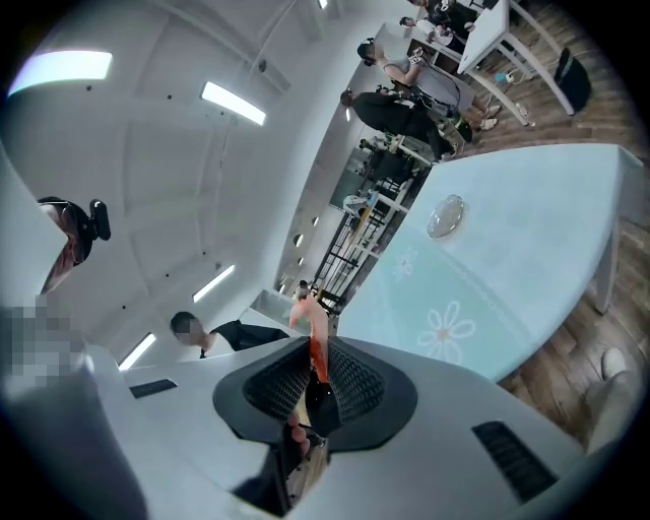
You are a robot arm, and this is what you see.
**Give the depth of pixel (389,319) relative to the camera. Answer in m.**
0.52

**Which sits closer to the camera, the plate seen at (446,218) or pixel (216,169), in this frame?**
plate seen at (446,218)

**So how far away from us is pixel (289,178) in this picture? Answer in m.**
3.14

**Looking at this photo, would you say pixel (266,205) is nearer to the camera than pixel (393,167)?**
Nope.

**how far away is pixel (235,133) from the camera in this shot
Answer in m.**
2.17

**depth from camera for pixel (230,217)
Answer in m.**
3.31

